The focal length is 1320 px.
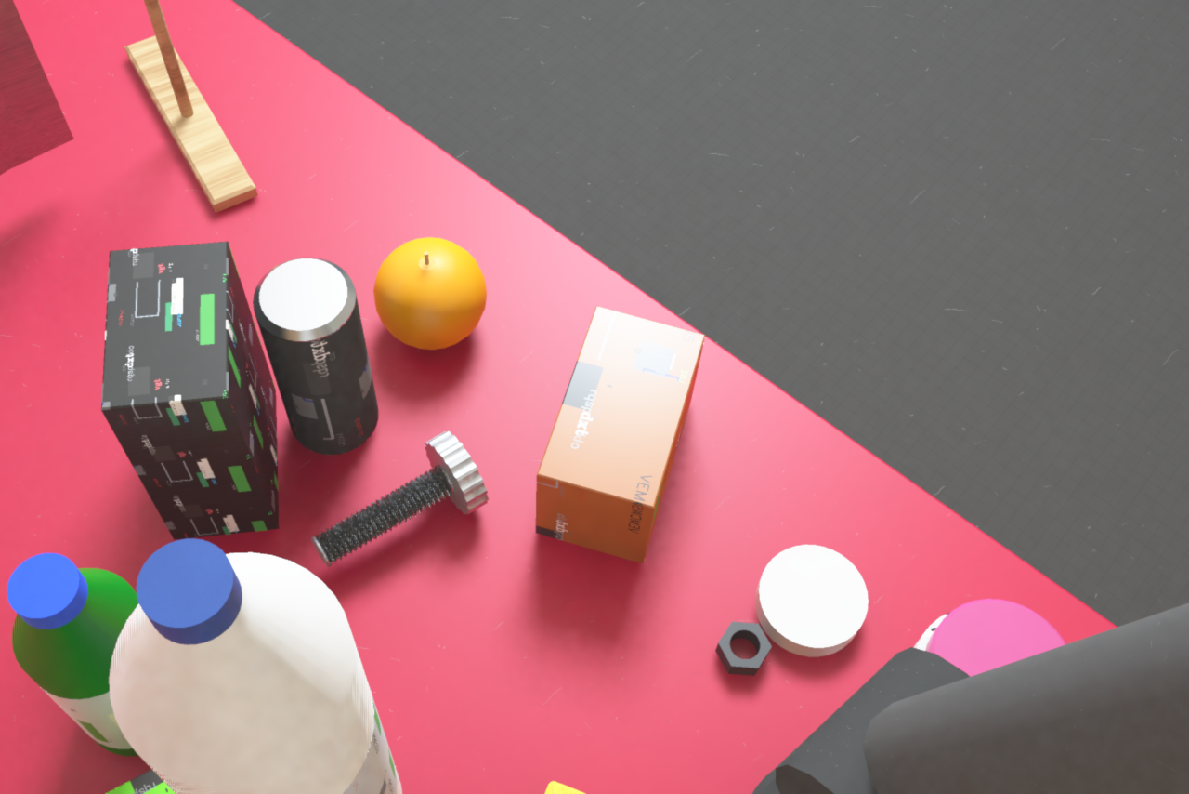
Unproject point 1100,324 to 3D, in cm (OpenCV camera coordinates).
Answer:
(61.5, -8.7, 160.6)

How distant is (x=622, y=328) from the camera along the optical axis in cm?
75.3

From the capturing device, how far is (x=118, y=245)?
858mm

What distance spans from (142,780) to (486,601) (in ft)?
0.660

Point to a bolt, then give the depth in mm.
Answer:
(410, 499), 745 mm

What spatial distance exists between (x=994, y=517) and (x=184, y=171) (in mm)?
967

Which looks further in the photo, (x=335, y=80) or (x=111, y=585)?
(x=335, y=80)

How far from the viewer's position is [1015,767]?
39.9 centimetres

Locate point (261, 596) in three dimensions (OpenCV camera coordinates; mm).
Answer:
(-113, 68, 450)

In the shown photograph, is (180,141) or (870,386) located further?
(870,386)

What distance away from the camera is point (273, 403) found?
792mm

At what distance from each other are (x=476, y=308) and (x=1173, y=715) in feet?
1.764

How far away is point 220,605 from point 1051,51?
1.696m

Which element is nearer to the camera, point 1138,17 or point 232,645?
point 232,645

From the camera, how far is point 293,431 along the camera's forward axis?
0.785 metres

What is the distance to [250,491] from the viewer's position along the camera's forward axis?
0.718m

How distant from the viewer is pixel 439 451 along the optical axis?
2.437 ft

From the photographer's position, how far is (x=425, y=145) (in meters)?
0.912
